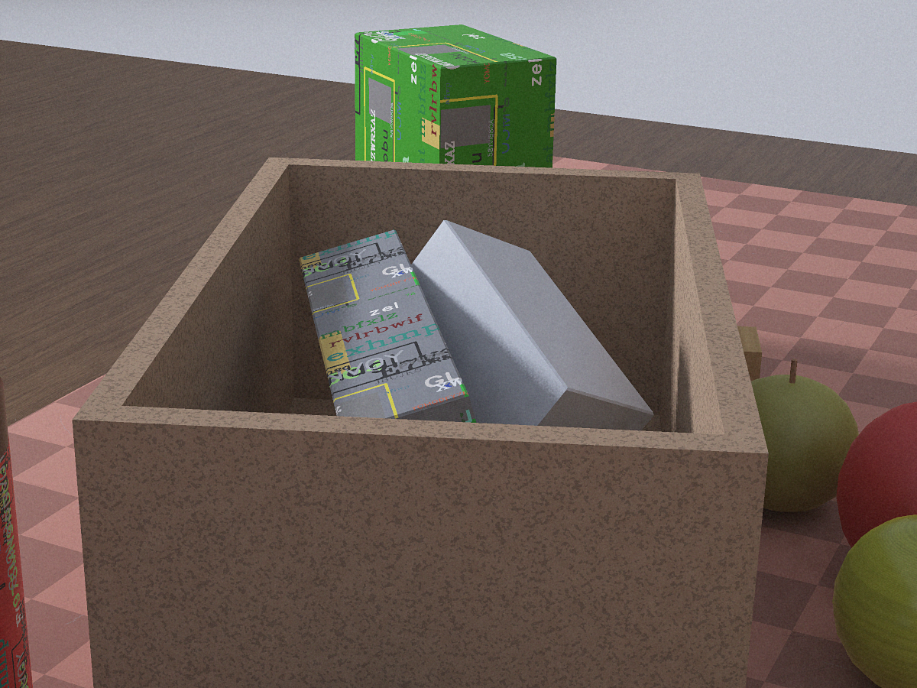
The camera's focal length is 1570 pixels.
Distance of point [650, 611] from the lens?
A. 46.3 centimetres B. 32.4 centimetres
A
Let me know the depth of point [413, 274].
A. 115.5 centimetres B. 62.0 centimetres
B
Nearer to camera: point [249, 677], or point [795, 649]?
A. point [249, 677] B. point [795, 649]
A
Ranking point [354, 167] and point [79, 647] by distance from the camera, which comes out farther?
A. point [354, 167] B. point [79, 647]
A
